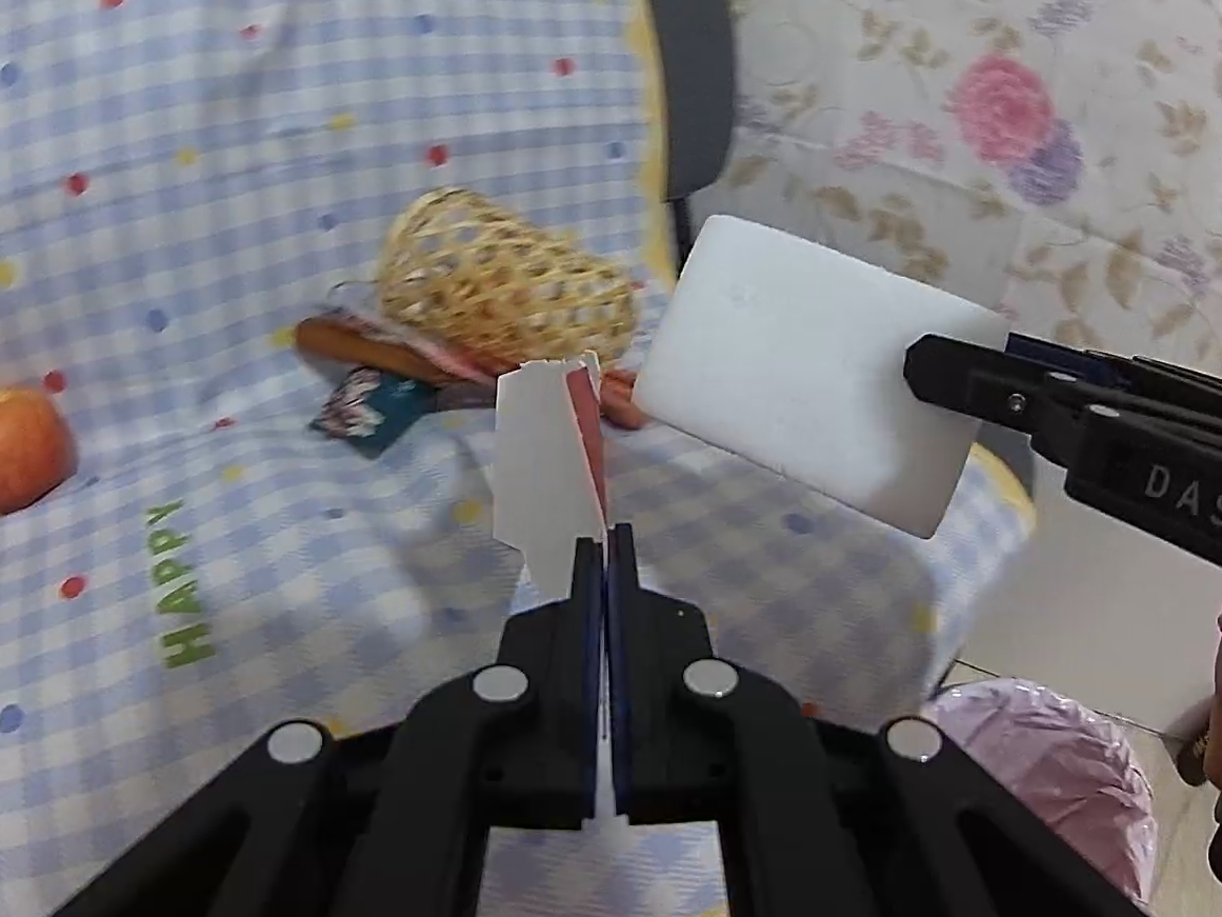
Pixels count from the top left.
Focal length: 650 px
The woven basket at (x=474, y=275) narrower than 3.8cm? True or false?
False

right or left: to end up in the horizontal centre of the frame, which way does the small dark wrapper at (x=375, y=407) move?
Right

